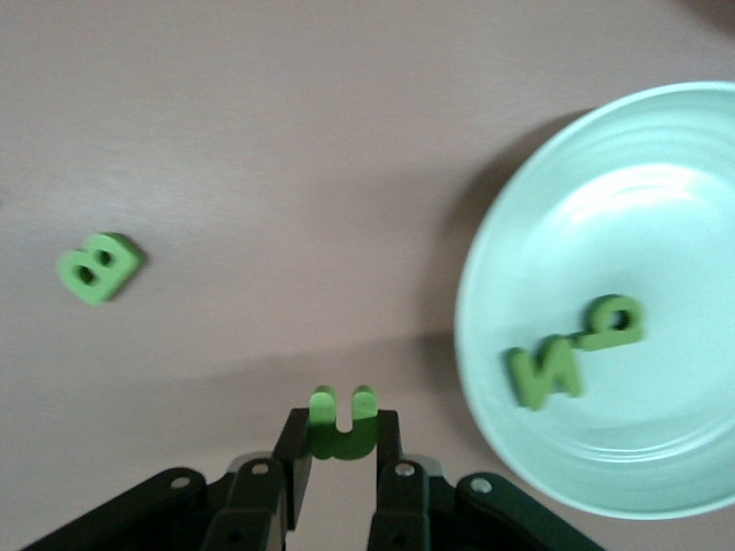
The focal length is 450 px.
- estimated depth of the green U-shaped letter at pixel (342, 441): 149 mm.
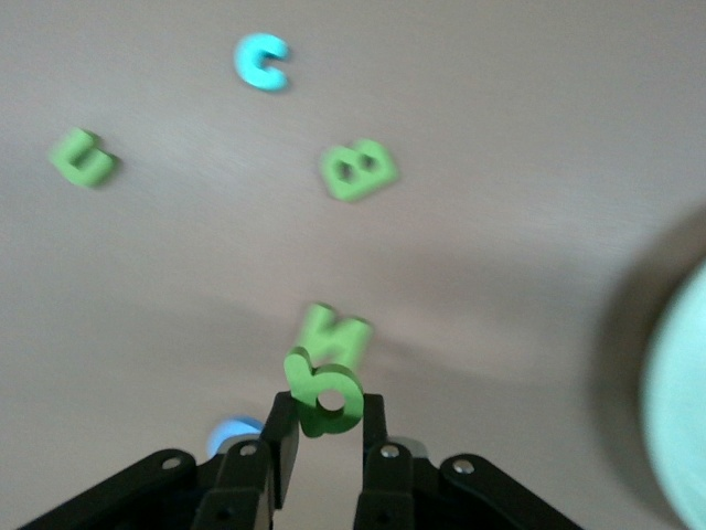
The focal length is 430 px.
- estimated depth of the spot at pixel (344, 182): 210 mm.
